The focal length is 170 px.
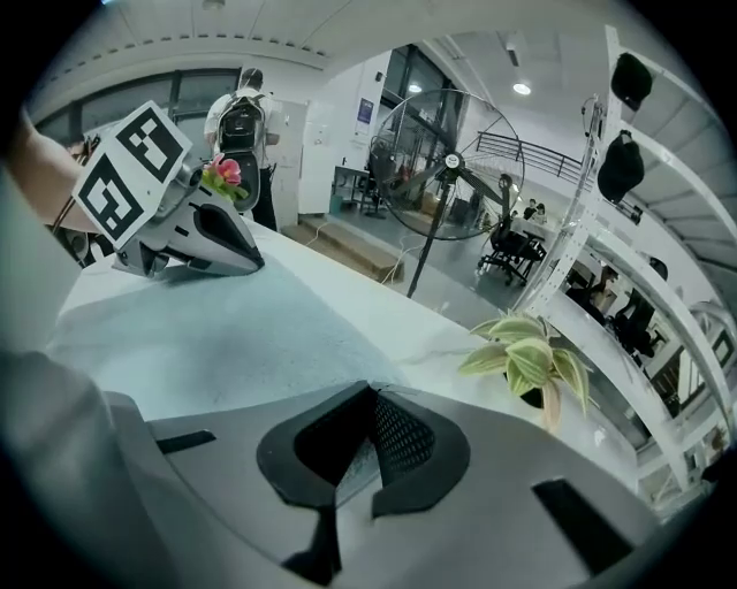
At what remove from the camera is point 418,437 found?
60 millimetres

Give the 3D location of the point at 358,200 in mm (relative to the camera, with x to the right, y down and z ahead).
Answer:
(-216, -1985, 3304)

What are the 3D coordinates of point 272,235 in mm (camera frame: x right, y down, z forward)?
(-188, -121, 302)

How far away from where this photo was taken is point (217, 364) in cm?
9.9

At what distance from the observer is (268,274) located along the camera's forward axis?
0.645 ft

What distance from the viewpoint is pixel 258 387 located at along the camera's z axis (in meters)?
0.097

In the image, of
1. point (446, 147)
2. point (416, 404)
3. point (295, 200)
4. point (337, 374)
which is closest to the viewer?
point (416, 404)

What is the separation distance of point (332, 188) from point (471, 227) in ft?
8.405

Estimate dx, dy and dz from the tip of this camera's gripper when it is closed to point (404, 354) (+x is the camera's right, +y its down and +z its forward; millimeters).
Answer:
(37, -4, 36)

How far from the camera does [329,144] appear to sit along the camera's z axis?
226.7 centimetres

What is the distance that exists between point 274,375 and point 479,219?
103.9 cm

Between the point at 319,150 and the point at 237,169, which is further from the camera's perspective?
the point at 319,150

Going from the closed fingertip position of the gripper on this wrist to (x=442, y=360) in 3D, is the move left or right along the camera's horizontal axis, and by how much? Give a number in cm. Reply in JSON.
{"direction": "right", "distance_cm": 7.2}

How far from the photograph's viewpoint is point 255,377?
101mm

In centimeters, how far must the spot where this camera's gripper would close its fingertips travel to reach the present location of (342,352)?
3.2

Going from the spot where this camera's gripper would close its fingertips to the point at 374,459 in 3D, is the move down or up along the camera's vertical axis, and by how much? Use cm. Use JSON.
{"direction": "down", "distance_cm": 5.3}

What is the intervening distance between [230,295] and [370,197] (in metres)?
3.915

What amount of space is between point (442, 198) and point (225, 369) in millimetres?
1033

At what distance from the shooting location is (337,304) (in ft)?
0.590

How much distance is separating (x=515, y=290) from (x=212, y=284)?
7.472 ft

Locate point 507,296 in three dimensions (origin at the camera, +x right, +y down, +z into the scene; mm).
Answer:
(1335, -11, 1432)

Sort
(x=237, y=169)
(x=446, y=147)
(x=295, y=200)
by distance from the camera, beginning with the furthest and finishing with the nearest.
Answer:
1. (x=295, y=200)
2. (x=446, y=147)
3. (x=237, y=169)

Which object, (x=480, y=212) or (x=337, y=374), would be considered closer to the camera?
(x=337, y=374)

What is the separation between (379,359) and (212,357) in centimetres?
13.1

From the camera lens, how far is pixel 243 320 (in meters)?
0.137

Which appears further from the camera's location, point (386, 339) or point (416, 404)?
point (386, 339)

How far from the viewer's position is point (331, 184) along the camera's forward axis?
245.4 centimetres
